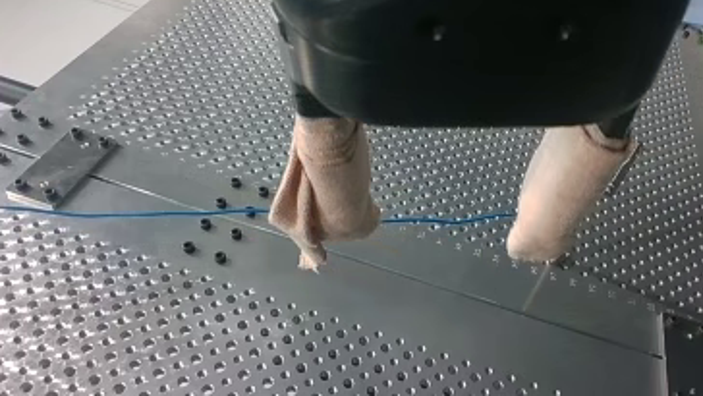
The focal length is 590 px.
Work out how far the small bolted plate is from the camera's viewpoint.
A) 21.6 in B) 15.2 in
A) 21.6 in
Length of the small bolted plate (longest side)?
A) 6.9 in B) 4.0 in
B) 4.0 in
